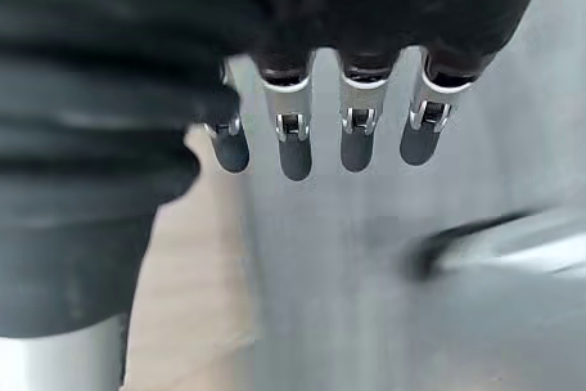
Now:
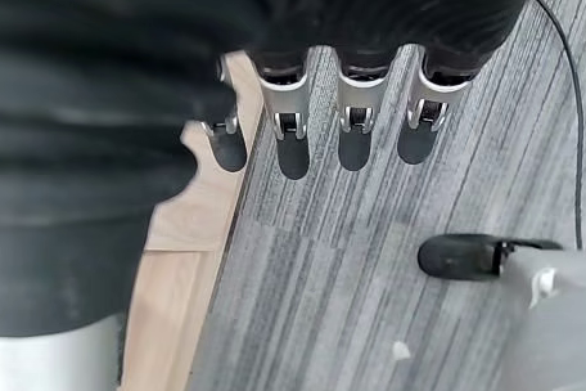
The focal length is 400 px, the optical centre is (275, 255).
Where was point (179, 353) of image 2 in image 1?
out of view
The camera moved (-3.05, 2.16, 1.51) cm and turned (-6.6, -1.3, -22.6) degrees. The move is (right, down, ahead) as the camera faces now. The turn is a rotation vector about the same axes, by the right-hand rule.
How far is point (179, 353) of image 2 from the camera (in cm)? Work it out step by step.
In image 1: out of view, so can't triangulate
Estimated depth ≈ 69.1 cm
